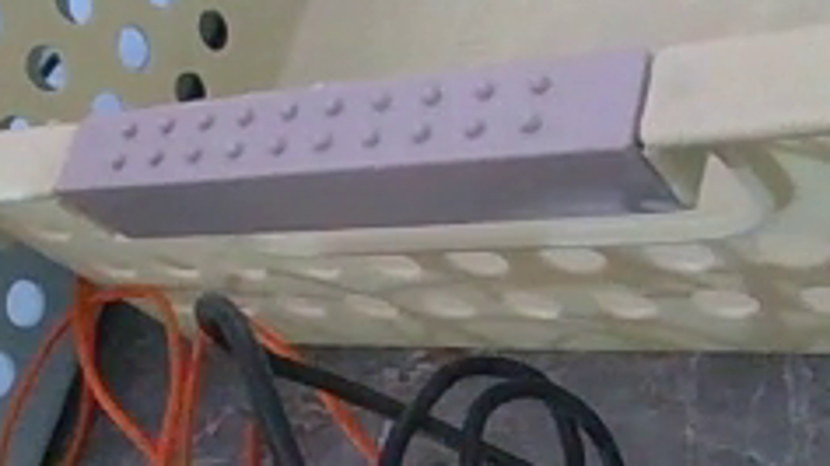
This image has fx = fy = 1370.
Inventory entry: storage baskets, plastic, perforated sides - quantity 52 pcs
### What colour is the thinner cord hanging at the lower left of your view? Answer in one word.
Orange

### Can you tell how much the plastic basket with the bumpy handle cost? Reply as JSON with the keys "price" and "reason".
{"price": null, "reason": "The photo doesn't show what the basket cost, so I can't tell."}

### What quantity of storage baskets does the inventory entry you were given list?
52 pcs

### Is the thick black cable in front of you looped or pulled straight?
Looped

